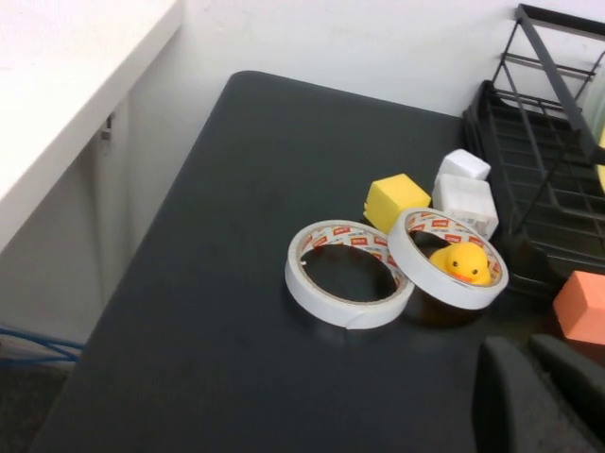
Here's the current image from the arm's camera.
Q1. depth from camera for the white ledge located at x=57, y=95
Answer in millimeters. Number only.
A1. 512

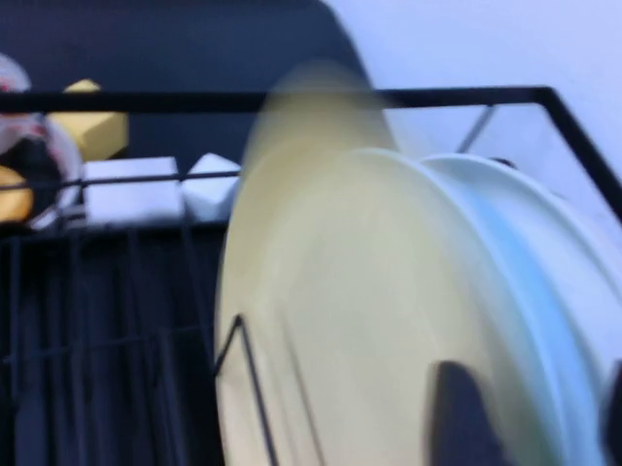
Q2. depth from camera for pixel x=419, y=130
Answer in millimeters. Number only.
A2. 480

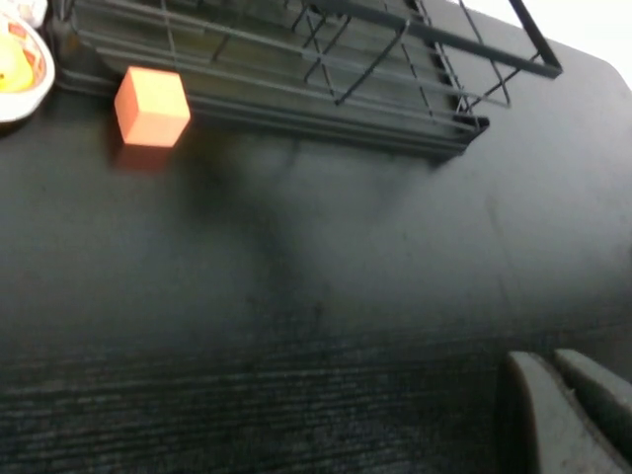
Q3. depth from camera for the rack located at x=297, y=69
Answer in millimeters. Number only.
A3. 561

